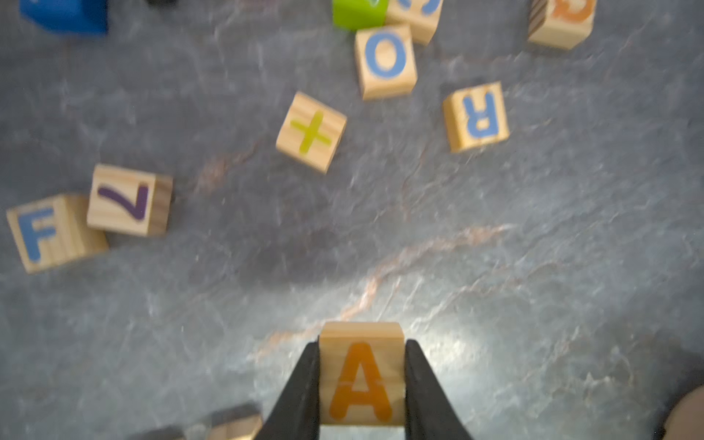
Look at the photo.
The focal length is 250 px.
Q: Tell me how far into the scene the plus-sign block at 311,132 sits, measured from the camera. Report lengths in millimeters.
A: Approximately 133 millimeters
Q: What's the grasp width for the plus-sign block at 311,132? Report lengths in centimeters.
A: Approximately 3.1 centimeters
